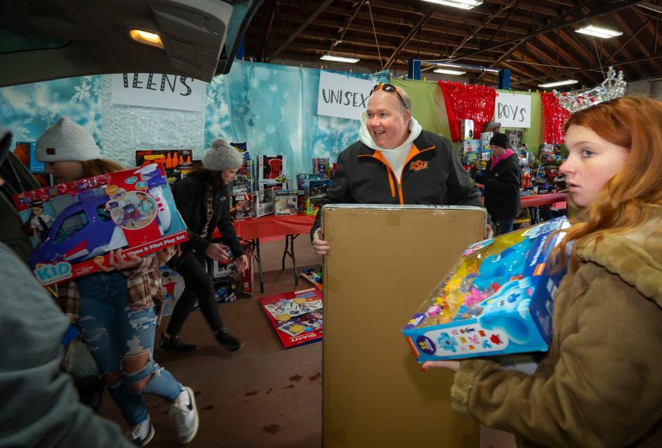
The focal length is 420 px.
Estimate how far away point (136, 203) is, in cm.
128.7
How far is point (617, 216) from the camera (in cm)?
69.0
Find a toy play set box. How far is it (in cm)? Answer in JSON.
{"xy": [98, 221], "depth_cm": 125.2}
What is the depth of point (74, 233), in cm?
123.0
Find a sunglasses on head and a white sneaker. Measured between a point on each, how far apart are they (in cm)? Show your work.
Sunglasses on head: pixel (389, 89), depth ≈ 137.4 cm
White sneaker: pixel (185, 415), depth ≈ 146.4 cm
Gap across the image ≈ 132.5 cm
Depth gap = 146.4 - 137.4 = 9.0 cm
Straight-line distance = √(gap across the image² + depth gap²) = √(132.5² + 9.0²) = 132.8 cm
